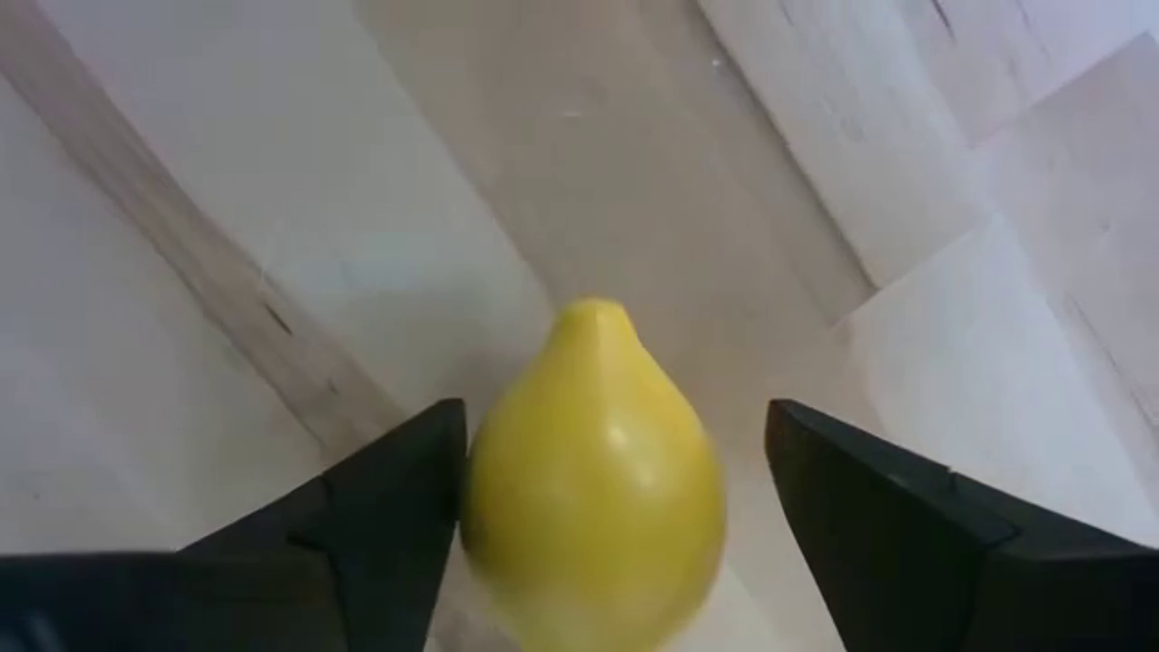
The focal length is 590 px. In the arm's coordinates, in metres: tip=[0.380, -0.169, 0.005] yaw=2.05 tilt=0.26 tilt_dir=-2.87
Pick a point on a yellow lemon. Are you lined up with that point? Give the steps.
Yellow lemon: pixel (596, 498)
Where the gripper would land: (633, 423)
Offset right in the image: about -0.009 m
Offset up in the image: about -0.004 m
Image right, in the arm's axes = (cos(yaw), sin(yaw)) = (cos(2.05), sin(2.05)) = (-0.461, 0.887)
Image up, in the arm's axes = (-sin(yaw), cos(yaw)) = (-0.887, -0.461)
Move = offset right * image right + offset up * image up = -0.009 * (-0.461, 0.887) + (-0.004) * (-0.887, -0.461) = (0.008, -0.006) m
New position = tip + move = (0.380, -0.169) + (0.008, -0.006) = (0.388, -0.175) m
Length of the move = sqrt(0.008^2 + (-0.006)^2) = 0.010 m
Lined up (within 0.02 m)? 0.010 < 0.02, so yes
